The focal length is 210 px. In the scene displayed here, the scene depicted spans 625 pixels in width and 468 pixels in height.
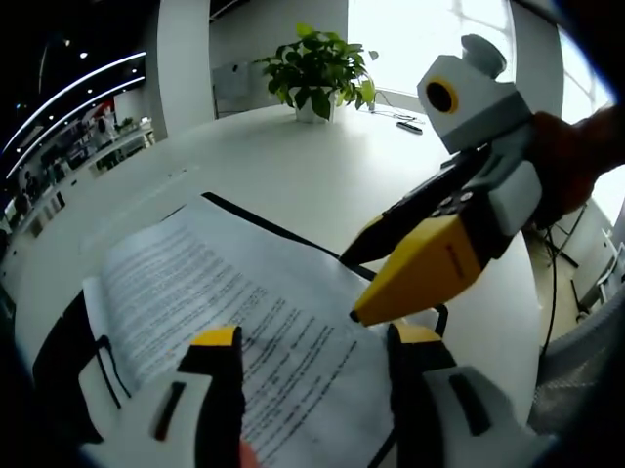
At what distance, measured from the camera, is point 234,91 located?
92.51 inches

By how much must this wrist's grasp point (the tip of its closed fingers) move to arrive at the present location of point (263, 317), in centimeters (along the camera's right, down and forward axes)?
(-3.8, -0.4, 0.9)

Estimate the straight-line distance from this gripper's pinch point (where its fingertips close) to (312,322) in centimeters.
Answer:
0.8

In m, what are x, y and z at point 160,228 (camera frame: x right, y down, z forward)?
(-0.184, -0.007, 0.196)

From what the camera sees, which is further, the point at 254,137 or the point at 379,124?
the point at 379,124

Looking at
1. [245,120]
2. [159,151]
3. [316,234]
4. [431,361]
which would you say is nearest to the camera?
[431,361]

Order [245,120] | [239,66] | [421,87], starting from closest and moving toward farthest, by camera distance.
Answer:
[421,87], [245,120], [239,66]

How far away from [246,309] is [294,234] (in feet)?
0.301

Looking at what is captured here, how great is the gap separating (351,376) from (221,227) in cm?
17.9

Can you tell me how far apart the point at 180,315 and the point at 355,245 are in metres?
0.142

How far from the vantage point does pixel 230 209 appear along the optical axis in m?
0.232

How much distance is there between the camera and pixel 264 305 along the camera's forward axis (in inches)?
5.18

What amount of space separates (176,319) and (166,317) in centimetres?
1.0

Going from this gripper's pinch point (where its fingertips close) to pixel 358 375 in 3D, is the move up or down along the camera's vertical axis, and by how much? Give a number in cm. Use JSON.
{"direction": "down", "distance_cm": 2.1}

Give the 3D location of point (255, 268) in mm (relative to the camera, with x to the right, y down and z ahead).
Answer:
(-47, 27, 157)

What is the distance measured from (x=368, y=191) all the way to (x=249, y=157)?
0.786 feet

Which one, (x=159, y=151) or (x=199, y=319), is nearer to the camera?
(x=199, y=319)

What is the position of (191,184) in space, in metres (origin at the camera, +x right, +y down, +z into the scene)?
(-0.204, -0.082, 0.290)

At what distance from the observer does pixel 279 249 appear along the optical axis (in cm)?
17.3

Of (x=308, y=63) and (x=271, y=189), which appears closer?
(x=271, y=189)

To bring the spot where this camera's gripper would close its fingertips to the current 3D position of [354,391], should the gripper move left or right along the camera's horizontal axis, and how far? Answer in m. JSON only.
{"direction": "right", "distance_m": 0.018}

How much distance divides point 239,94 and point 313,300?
3.260 metres

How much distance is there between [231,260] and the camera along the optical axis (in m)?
0.163

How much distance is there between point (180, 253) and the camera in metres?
0.167

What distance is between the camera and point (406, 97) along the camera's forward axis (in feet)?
5.179

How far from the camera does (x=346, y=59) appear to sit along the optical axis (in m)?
0.450

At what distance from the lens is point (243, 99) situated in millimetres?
2442
